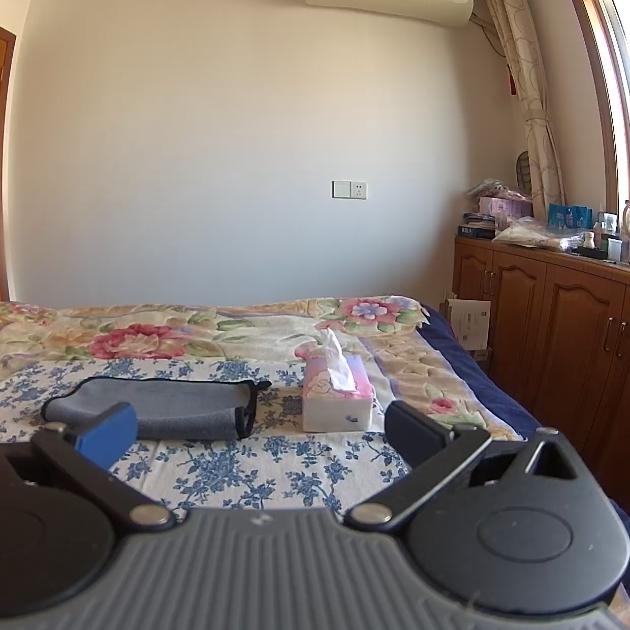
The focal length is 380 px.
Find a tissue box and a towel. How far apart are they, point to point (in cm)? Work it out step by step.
Tissue box: pixel (336, 397), depth ≈ 44.4 cm
Towel: pixel (168, 404), depth ≈ 51.2 cm
Gap across the image ≈ 22.4 cm
Depth gap = 51.2 − 44.4 = 6.8 cm
Distance = √(gap across the image² + depth gap²) = √(22.4² + 6.8²) = 23.4 cm
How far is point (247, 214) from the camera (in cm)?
171.7
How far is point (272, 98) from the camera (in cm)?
156.4
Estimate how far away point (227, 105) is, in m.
1.58
